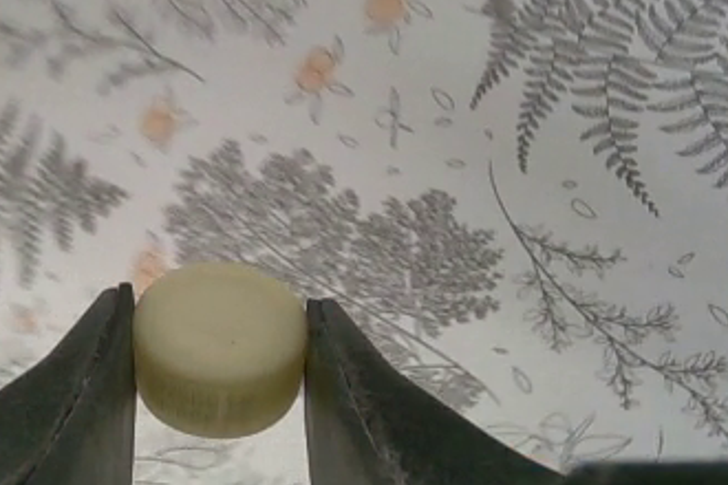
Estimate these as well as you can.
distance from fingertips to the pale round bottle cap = 1.0 centimetres
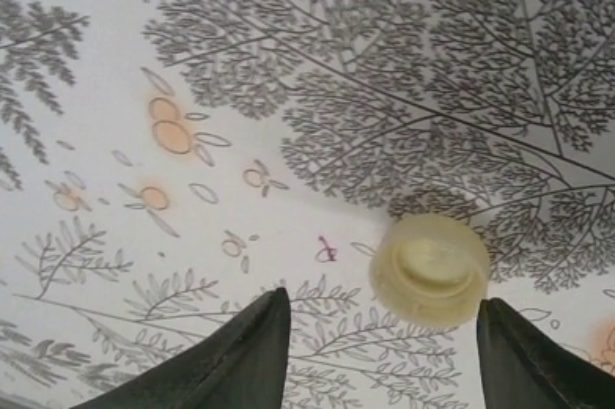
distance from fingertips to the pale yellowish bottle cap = 1.8 centimetres
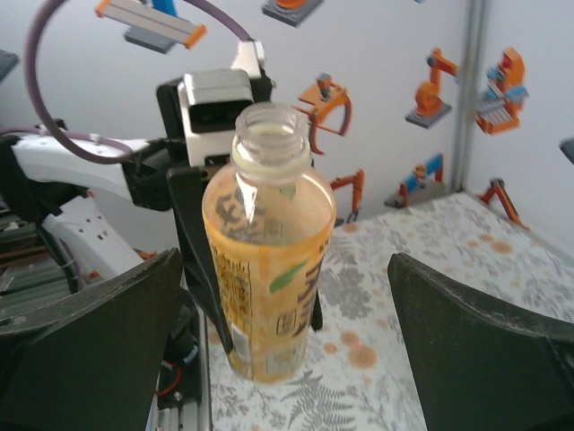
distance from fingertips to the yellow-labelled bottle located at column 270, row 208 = 2.3 centimetres
